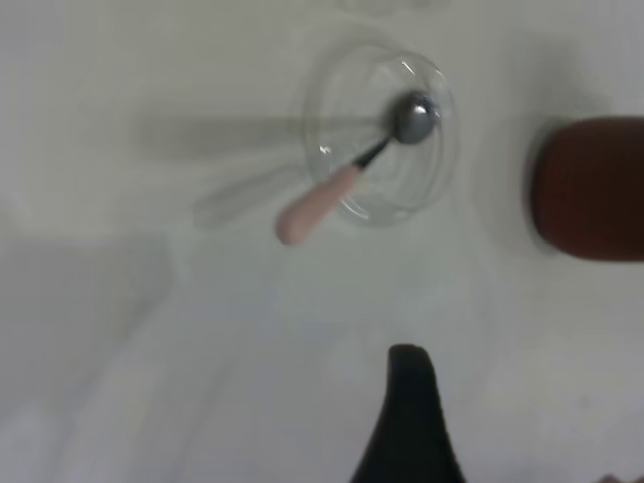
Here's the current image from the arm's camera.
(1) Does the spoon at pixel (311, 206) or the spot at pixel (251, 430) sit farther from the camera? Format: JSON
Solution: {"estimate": "spot at pixel (251, 430)"}
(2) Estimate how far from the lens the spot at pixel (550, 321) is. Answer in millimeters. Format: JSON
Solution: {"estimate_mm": 438}
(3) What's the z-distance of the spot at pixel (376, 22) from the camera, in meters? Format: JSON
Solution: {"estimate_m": 0.307}
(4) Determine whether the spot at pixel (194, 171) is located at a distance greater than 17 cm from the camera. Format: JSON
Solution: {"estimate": true}
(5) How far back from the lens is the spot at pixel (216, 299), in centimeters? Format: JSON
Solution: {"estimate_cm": 25.9}
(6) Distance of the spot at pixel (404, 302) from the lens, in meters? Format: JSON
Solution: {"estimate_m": 0.336}
